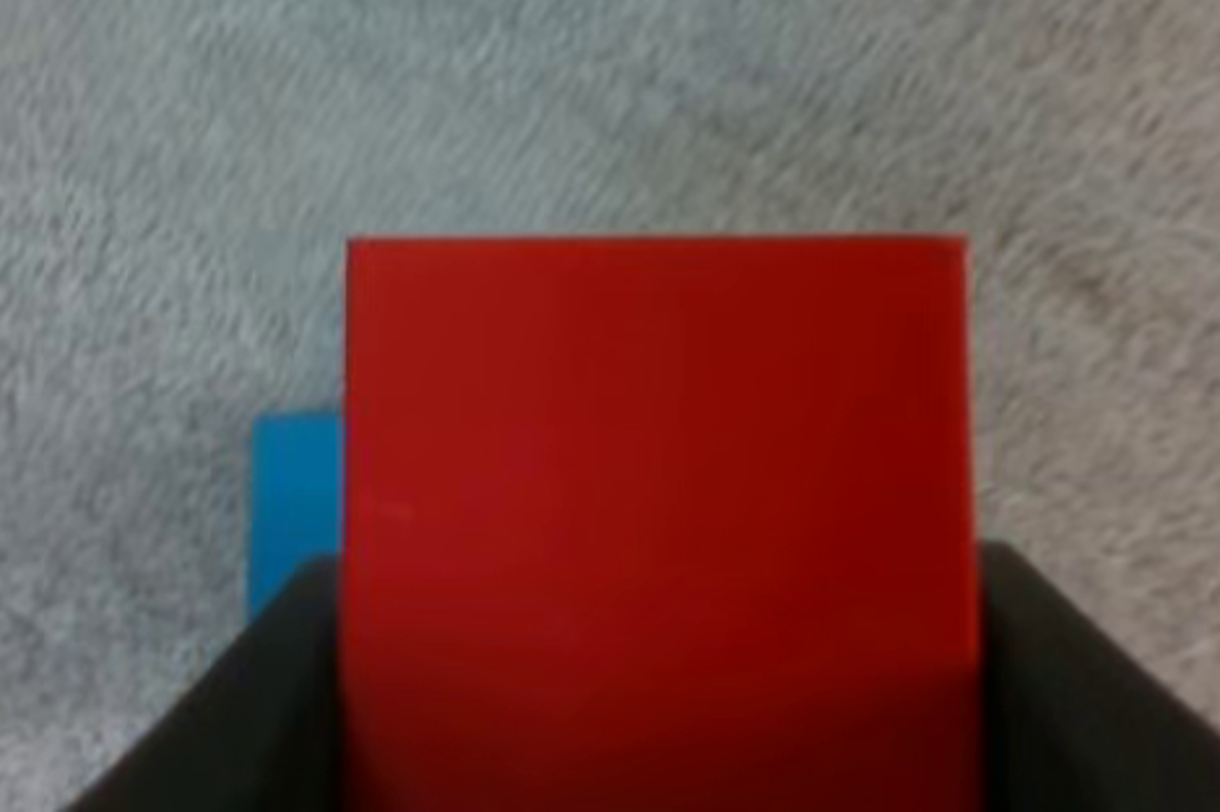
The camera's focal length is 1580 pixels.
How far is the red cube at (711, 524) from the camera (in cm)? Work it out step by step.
Actual span ≈ 3.8 cm
Edge pixels: (347, 524), (971, 524)
Span in pixels = 971 − 347 = 624 px
Depth = focal length × actual span ÷ span in pixels = 1580 × 3.8 ÷ 624 = 9.6 cm
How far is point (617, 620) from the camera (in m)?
0.095
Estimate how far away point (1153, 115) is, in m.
0.252
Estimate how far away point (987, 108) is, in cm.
25.0
